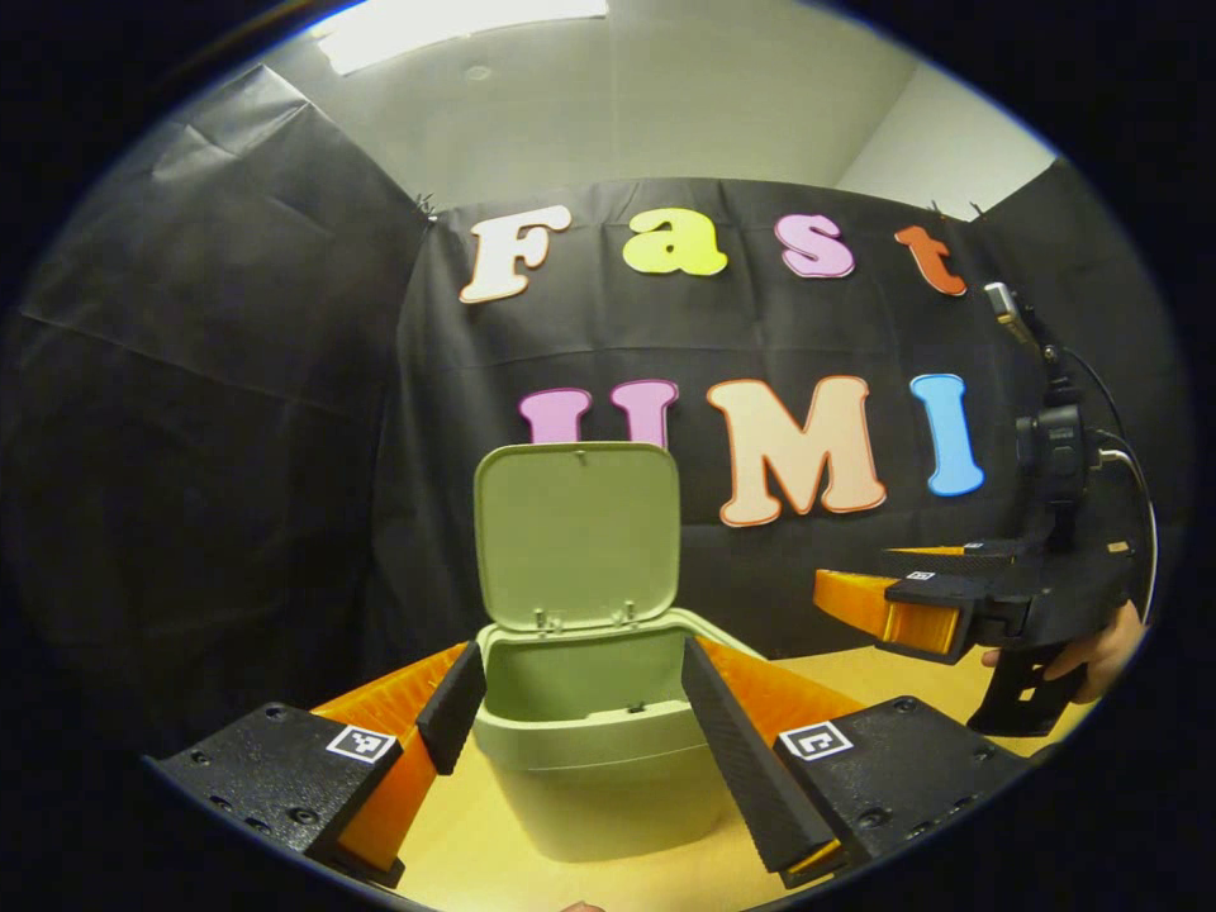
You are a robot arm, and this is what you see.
Let's figure out how wide the lid at column 574, row 498 is.
19.3 centimetres

Tell me how far into the scene the lid at column 574, row 498 sits, measured from the camera.
36.6 centimetres

